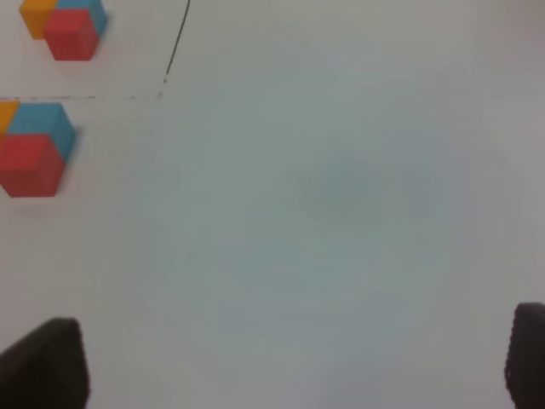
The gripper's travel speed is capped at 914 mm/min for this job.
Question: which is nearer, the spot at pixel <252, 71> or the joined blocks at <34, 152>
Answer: The joined blocks at <34, 152> is the nearer one.

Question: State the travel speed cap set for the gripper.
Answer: 914 mm/min

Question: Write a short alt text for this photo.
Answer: Colourful blocks at the left edge of a pale tabletop, seen from a gripper camera.

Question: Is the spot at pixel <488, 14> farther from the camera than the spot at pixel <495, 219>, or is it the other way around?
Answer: The farther one is the spot at pixel <488, 14>.

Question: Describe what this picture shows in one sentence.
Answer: Two groups of red, blue and yellow-orange blocks sit at the left of a pale, shiny surface with thin dark lines on it, and dark gripper tips show at the lower corners.

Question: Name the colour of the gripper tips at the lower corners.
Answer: Black

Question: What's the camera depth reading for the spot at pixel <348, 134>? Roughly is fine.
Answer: The camera is 50 cm from the spot at pixel <348, 134>.

